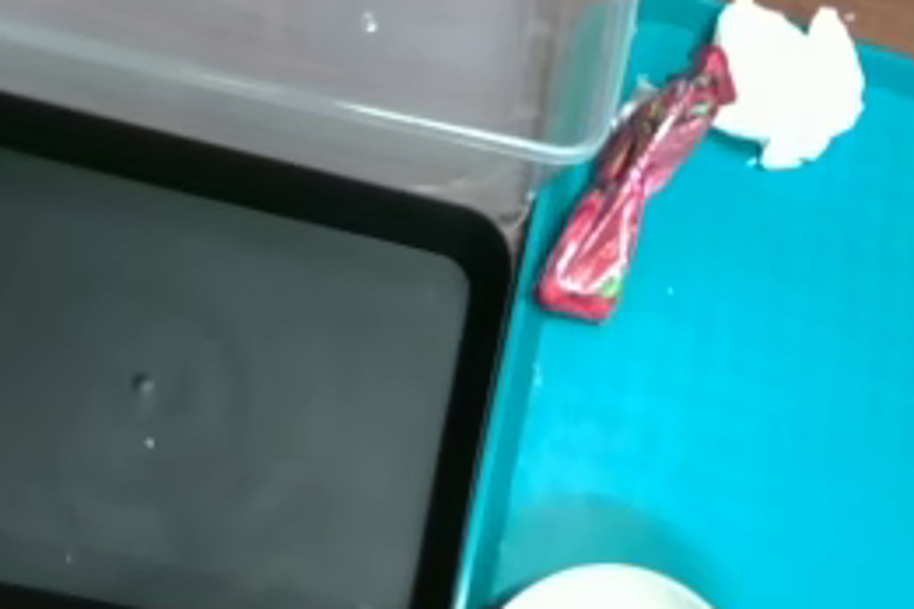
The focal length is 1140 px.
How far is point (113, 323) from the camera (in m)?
0.46
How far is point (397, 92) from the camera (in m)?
0.52
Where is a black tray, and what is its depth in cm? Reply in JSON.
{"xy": [117, 344], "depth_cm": 45.8}
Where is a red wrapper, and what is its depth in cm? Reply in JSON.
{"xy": [663, 131], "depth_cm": 51.1}
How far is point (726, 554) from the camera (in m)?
0.49
